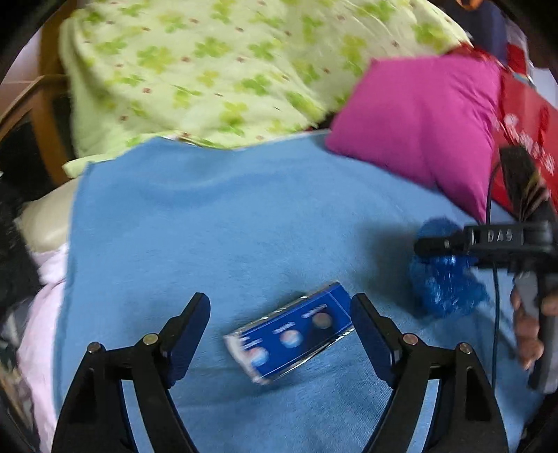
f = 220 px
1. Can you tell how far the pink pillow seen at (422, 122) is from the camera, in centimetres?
26.3 cm
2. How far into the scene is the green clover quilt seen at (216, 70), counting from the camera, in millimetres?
541 mm
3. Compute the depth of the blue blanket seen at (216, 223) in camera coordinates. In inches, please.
11.7 in
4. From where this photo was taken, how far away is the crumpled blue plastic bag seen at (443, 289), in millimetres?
140 mm
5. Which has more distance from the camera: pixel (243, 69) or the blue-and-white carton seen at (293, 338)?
pixel (243, 69)
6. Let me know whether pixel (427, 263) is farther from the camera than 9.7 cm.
yes
